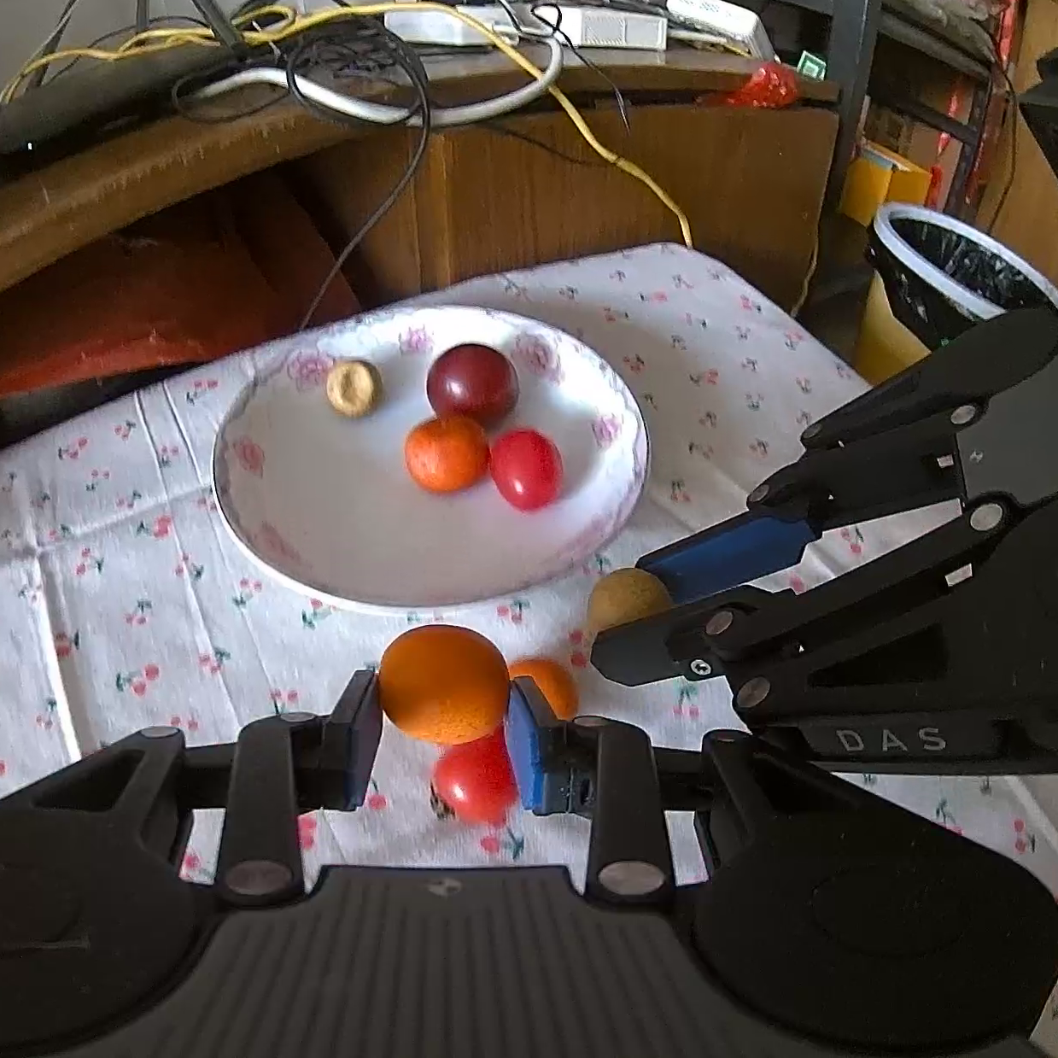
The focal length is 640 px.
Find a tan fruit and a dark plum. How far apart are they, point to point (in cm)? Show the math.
Tan fruit: at (353, 386), depth ≈ 29.2 cm
Dark plum: at (471, 383), depth ≈ 27.1 cm
Difference across the image ≈ 5.5 cm
Depth difference = 29.2 − 27.1 = 2.1 cm
Total distance = √(difference across the image² + depth difference²) = √(5.5² + 2.1²) = 5.9 cm
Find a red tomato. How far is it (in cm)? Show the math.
Pixel: (526, 470)
Opposite edges: (526, 429), (526, 511)
Size in the image = 511 − 429 = 82 px
Actual size ≈ 3.3 cm
Depth = focal length × actual size / size in the image = 640 × 3.3 / 82 = 25.8 cm
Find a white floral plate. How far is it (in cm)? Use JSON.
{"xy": [302, 537], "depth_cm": 25.2}
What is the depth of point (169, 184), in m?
0.227
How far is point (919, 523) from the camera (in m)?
0.250
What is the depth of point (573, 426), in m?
0.286
